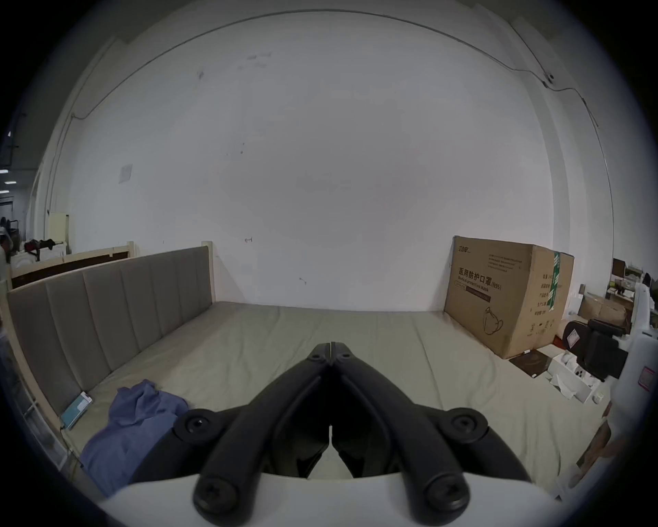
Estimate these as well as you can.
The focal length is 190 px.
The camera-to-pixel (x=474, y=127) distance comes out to 89.6 cm.
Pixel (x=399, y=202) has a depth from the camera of 103.5 cm.
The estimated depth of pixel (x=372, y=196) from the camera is 103.1 cm.
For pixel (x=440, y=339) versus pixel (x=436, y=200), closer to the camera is pixel (x=440, y=339).
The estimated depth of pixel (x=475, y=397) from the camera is 39.0 cm.
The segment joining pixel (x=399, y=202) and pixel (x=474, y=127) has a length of 90.0 cm.
